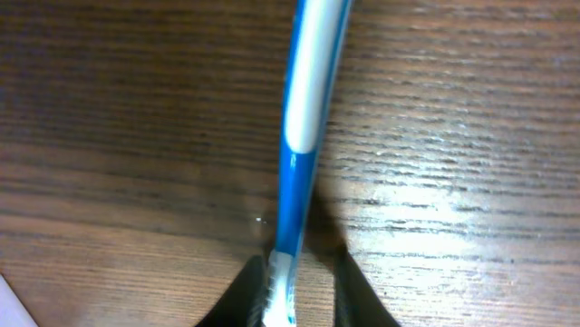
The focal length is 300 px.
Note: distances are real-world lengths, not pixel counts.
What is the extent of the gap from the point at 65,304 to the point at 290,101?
0.409 feet

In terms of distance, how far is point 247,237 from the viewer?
0.094 meters

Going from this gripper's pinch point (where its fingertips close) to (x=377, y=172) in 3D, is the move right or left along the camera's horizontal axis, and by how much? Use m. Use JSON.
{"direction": "right", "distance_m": 0.025}

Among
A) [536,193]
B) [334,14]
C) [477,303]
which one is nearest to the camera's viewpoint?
[334,14]

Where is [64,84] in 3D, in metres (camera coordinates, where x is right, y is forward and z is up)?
(-0.057, 0.075, 0.020)

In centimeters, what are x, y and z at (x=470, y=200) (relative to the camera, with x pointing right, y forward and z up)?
(5.2, 8.3, -1.1)

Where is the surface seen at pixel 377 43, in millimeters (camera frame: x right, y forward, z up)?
(20, 65, 27)

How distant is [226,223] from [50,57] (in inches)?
2.48

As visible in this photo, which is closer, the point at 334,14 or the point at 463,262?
the point at 334,14

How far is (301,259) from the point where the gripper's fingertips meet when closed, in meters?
0.006

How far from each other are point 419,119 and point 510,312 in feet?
0.275

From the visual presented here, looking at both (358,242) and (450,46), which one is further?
(358,242)

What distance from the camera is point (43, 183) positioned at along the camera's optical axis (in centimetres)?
9.0

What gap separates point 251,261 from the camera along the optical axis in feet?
0.282

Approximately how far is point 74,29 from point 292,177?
0.063 m

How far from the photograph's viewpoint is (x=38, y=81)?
0.075 meters

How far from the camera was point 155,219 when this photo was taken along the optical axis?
9.3 centimetres

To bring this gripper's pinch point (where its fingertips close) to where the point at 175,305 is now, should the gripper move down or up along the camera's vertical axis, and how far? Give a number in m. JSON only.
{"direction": "down", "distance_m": 0.020}

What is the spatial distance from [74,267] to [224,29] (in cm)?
10.2

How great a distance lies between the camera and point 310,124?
0.071 meters

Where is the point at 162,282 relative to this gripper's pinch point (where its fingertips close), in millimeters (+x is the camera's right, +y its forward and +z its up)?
(-46, 12, -9)

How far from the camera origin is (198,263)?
0.101m

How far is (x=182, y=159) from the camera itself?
0.083 m

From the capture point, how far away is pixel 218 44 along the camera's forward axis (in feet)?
0.223

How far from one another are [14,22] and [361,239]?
0.349ft

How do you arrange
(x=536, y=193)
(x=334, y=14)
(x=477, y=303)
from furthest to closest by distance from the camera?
1. (x=477, y=303)
2. (x=536, y=193)
3. (x=334, y=14)

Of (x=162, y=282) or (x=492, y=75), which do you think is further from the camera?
(x=162, y=282)
